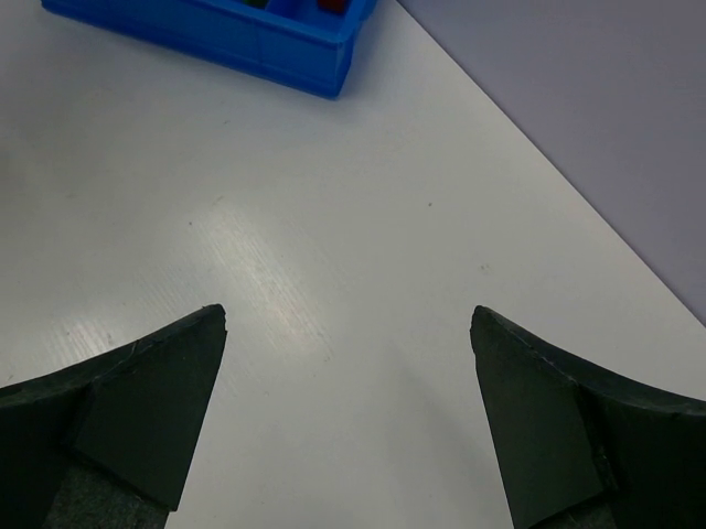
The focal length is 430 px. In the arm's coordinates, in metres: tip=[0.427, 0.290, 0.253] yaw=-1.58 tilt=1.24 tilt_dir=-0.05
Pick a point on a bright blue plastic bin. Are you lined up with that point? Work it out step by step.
Bright blue plastic bin: at (292, 43)
Spot straight below the gripper: (327, 381)
Offset right in the image ≈ -0.044 m
Offset up in the image ≈ 0.303 m
Image right, in the arm's axes = (cos(yaw), sin(yaw)) = (cos(-1.58), sin(-1.58)) = (-0.009, -1.000)
Image up, in the arm's axes = (-sin(yaw), cos(yaw)) = (1.000, -0.009)
Move = offset right · image right + offset up · image up = -0.044 · (-0.009, -1.000) + 0.303 · (1.000, -0.009) = (0.303, 0.041) m
New position = tip + move = (0.427, 0.290) + (0.303, 0.041) = (0.730, 0.331) m
Distance to move = √(0.303² + 0.041²) = 0.306 m
Lined up (within 0.02 m)? 0.306 ≥ 0.02, so no
